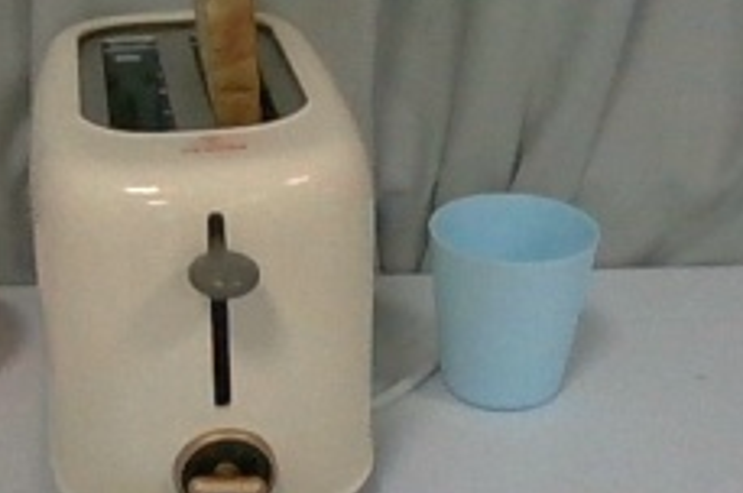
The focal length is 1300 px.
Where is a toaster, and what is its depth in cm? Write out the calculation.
Pixel: (206, 251)
Edges: (38, 269), (372, 263)
Span in the image = sqrt((372 - 38)^2 + (269 - 263)^2) = 334 px
Actual span ≈ 12.6 cm
Depth = focal length * actual span / span in the image = 1300 * 12.6 / 334 = 49.0 cm
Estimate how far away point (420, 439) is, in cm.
59.8
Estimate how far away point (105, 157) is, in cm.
46.9
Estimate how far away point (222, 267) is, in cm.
44.3
